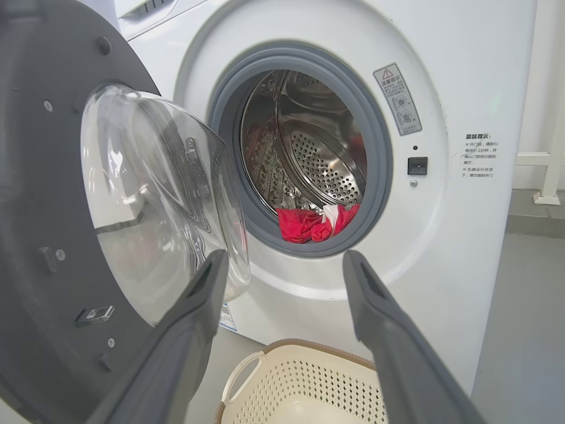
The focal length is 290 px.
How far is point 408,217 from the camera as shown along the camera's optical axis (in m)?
0.371

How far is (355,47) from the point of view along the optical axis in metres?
0.319

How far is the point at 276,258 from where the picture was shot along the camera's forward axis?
0.540m

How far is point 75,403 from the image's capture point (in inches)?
6.35

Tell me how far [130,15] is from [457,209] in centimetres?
56.7

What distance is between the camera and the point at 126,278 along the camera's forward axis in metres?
0.227

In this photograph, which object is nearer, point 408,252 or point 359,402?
point 408,252

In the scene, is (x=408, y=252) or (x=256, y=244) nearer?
(x=408, y=252)

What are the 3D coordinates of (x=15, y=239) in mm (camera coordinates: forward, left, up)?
(141, 138, -14)

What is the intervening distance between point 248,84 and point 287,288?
0.358m

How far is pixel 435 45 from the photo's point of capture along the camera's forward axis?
0.269 metres

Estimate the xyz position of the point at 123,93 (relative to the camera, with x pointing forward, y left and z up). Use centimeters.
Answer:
(27.7, 15.8, 11.7)

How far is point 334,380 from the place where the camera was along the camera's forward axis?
0.497 meters

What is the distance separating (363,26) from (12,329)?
378 millimetres

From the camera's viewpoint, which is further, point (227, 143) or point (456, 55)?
point (227, 143)

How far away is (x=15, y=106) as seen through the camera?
16.0 centimetres

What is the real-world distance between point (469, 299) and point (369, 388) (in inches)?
8.94

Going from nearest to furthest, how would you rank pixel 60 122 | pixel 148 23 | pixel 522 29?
pixel 60 122 → pixel 522 29 → pixel 148 23

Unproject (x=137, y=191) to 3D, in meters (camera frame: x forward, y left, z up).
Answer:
(0.254, 0.130, 0.018)

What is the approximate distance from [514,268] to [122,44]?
100.5cm

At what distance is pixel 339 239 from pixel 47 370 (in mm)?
367

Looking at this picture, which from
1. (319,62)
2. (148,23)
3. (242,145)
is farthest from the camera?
(242,145)

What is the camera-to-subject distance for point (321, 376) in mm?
511
